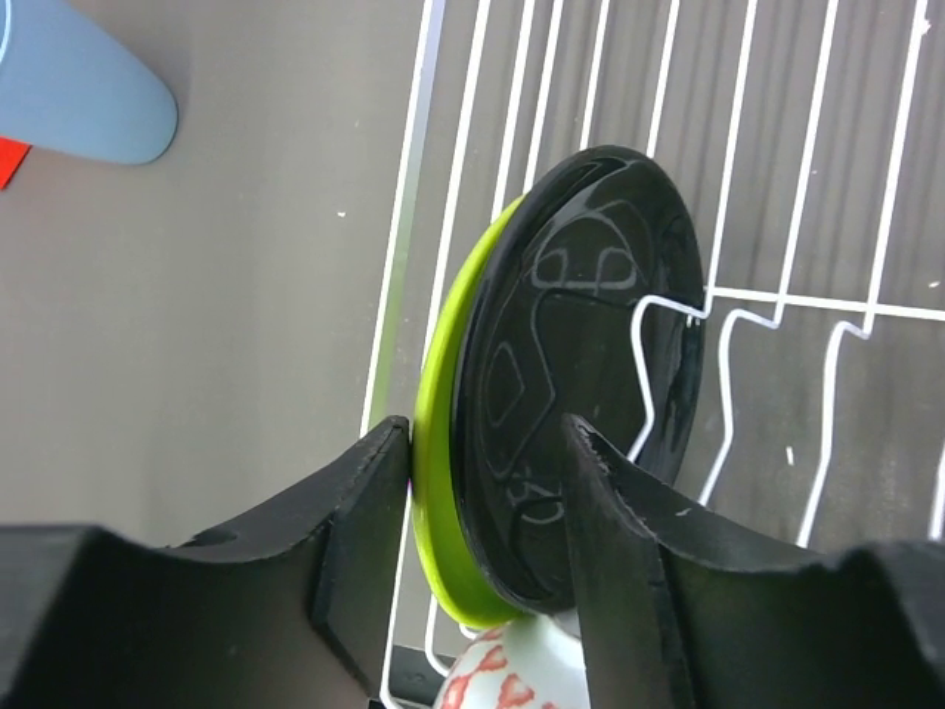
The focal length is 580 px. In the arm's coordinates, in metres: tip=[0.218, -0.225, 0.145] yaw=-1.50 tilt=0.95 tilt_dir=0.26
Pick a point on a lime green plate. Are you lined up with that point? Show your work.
Lime green plate: pixel (440, 443)
Where the gripper would land if lowered straight down: (483, 429)
Offset right in the picture ≈ -0.007 m
Offset up in the picture ≈ -0.002 m
Picture right, in the arm's axes = (cos(yaw), sin(yaw)) = (cos(-1.50), sin(-1.50)) = (0.071, -0.997)
Picture up, in the arm's axes = (-sin(yaw), cos(yaw)) = (0.997, 0.071)
Move = offset right · picture right + offset up · picture up = -0.007 · (0.071, -0.997) + (-0.002) · (0.997, 0.071) = (-0.002, 0.007) m
New position = tip + move = (0.218, -0.225) + (-0.002, 0.007) = (0.216, -0.218) m
Length of the move = √((-0.002)² + 0.007²) = 0.007 m
Lined up (within 0.02 m)? 0.007 < 0.02, so yes
